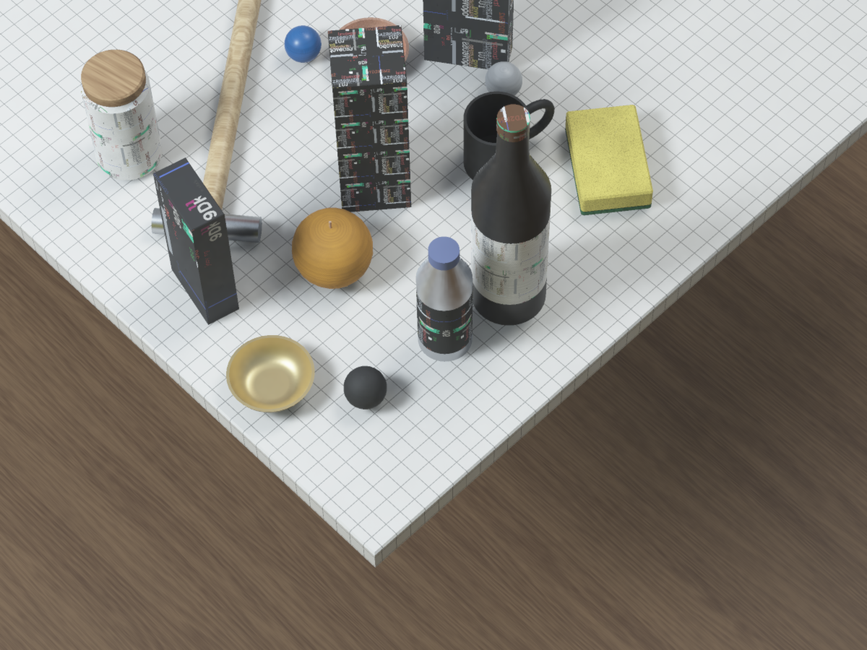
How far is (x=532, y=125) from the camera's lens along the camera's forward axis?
2541mm

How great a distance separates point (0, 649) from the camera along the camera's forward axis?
302.4 cm

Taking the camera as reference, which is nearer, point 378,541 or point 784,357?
point 378,541

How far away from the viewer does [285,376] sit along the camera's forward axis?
238.1cm

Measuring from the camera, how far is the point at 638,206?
2479mm

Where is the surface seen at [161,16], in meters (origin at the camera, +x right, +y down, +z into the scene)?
(-0.297, -0.337, 2.622)

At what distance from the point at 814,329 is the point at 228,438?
0.802 meters

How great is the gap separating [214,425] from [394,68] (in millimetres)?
986

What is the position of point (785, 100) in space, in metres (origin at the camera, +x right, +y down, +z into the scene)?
(0.374, -0.239, 2.554)

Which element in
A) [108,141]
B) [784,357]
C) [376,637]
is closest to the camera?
[108,141]

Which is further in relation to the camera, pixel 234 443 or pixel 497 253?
pixel 234 443

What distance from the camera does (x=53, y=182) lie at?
98.83 inches

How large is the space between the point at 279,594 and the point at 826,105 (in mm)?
982

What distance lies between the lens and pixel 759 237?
3330mm

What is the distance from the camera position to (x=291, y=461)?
7.667 ft

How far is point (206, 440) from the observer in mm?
3174

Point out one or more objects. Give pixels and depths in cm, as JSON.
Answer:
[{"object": "bottle", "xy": [510, 226], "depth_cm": 225.9}, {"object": "jar", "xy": [121, 115], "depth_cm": 240.7}]

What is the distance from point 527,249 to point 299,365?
26.1 cm
